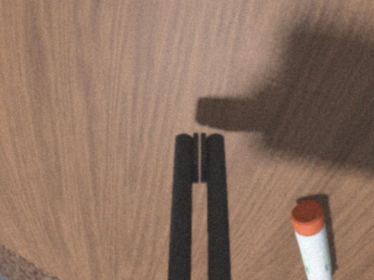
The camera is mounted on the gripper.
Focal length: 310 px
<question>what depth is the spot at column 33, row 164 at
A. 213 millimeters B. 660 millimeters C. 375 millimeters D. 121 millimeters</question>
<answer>A</answer>
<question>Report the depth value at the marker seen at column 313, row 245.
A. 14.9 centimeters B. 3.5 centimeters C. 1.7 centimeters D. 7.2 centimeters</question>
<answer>A</answer>
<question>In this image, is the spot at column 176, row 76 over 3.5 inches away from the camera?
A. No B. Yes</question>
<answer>B</answer>
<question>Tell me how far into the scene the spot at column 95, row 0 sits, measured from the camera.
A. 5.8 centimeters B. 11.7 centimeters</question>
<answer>B</answer>
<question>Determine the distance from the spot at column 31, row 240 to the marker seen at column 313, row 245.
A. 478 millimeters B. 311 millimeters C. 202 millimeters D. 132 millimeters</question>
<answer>B</answer>
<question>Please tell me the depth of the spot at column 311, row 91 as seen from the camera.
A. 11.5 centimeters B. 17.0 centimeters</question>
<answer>A</answer>
